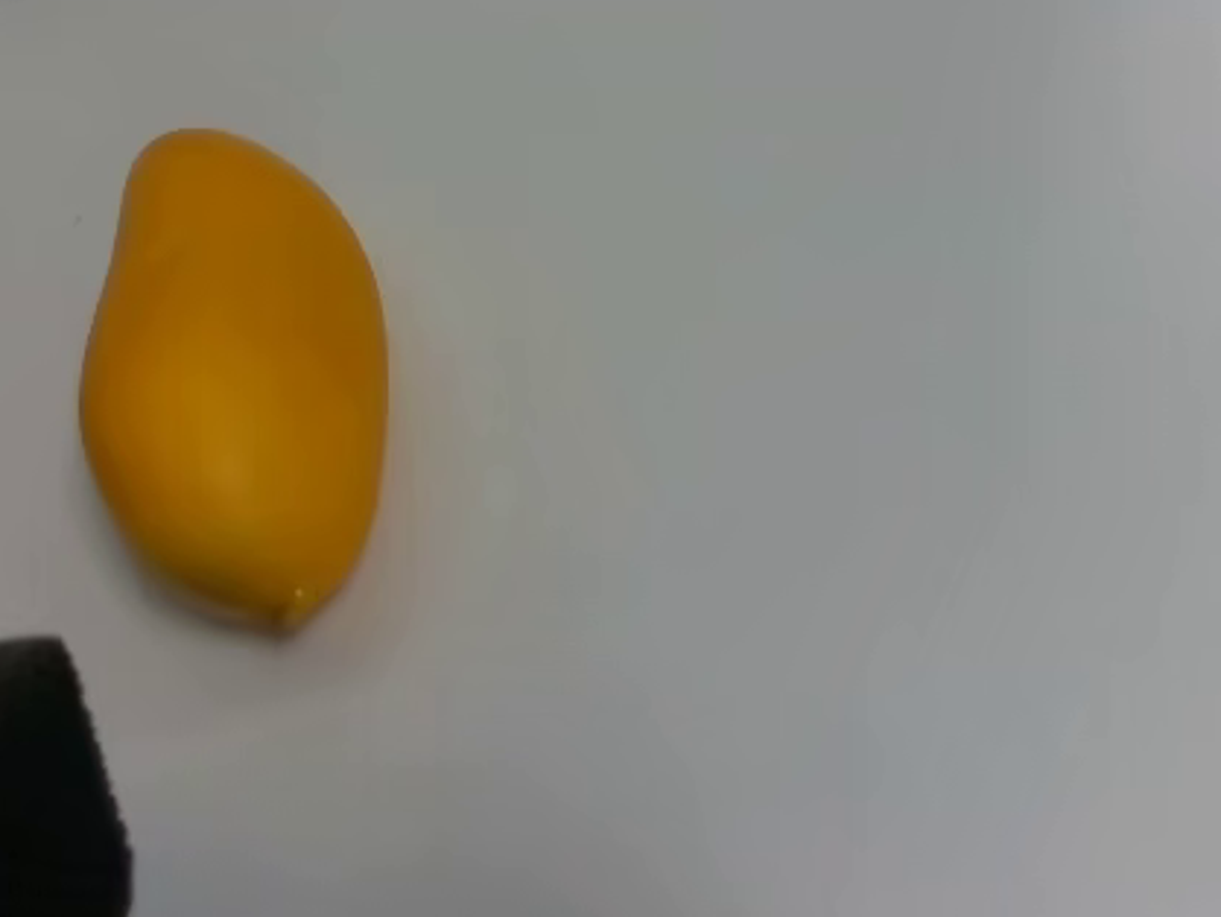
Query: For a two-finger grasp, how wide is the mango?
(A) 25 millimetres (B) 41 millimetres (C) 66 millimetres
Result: (C) 66 millimetres
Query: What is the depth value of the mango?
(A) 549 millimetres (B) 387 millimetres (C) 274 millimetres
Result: (B) 387 millimetres
